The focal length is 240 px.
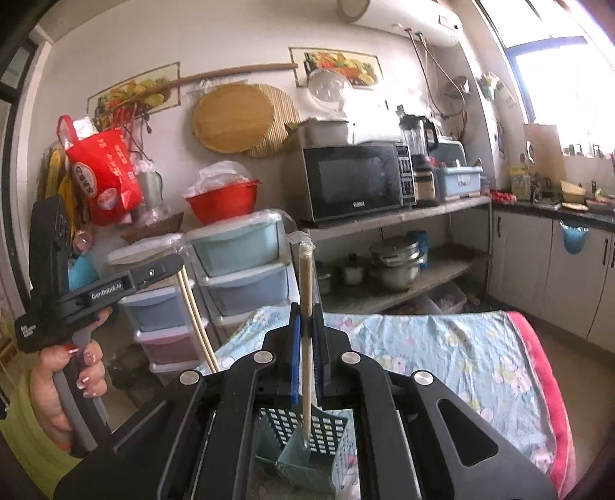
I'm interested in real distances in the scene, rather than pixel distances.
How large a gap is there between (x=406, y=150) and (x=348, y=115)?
408mm

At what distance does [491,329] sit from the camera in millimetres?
409

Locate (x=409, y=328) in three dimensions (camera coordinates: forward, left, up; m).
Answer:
(0.515, -0.254, -0.183)

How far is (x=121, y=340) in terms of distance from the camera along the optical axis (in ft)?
3.02

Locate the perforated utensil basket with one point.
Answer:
[307,442]

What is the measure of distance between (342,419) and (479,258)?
1355 mm

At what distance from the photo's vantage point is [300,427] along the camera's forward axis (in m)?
0.23

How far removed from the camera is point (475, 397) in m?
0.27

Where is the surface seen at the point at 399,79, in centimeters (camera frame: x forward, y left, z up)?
(114.3, -61.5, 112.9)

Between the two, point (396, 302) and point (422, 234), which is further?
point (422, 234)

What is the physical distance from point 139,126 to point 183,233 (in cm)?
65.9

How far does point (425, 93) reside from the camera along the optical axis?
1.21m

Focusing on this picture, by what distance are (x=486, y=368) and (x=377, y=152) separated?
0.79 m

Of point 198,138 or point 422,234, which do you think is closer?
point 198,138

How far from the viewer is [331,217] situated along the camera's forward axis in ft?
2.64

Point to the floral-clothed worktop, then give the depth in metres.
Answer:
[461,353], 0.379 metres

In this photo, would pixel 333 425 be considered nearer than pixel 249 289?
Yes

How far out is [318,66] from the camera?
1.00 metres

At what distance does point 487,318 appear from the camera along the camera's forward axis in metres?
0.45
